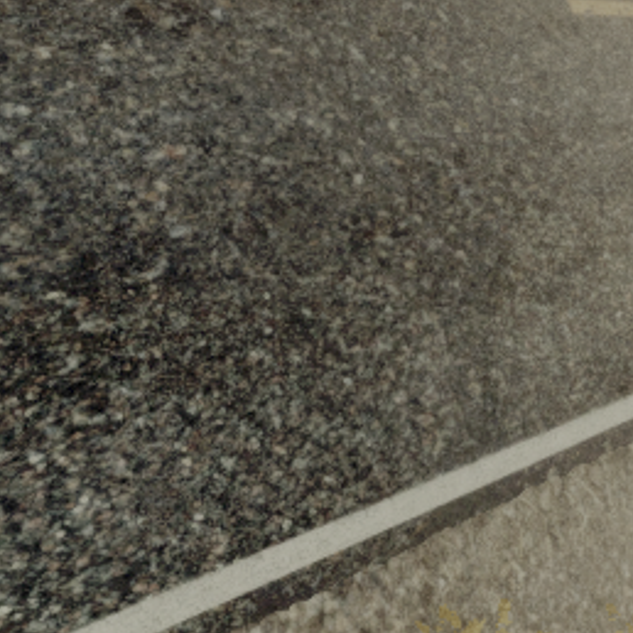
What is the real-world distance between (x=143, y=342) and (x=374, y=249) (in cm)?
172

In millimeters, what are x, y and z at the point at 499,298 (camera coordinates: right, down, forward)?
(1382, -172, 5930)

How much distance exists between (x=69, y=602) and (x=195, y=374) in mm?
1220

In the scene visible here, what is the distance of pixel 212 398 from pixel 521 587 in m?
2.63

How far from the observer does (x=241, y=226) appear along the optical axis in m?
4.95

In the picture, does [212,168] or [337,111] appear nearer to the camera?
[212,168]

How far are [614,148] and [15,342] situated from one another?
17.6 feet

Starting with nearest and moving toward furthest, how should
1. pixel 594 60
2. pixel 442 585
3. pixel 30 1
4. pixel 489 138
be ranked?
pixel 30 1
pixel 442 585
pixel 489 138
pixel 594 60

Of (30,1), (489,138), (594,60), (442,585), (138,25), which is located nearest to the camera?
(30,1)

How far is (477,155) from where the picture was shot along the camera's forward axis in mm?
6072

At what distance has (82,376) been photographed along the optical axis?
4371 mm

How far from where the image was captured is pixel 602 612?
239 inches

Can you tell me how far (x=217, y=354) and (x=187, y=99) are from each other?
1609 millimetres

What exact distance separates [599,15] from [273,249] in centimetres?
464

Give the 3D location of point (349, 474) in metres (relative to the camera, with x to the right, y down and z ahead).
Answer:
(0.22, 0.91, 5.09)

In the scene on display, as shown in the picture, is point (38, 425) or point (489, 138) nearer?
point (38, 425)

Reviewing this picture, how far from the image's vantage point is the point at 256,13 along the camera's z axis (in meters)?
5.28

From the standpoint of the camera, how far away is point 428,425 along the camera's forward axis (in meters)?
5.43

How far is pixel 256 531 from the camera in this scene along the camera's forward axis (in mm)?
4748

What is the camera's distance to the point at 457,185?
5914mm

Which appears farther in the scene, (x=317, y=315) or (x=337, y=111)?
(x=337, y=111)

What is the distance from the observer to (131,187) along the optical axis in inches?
182

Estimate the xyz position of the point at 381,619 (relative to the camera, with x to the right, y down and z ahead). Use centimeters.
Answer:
(41, 175, 520)
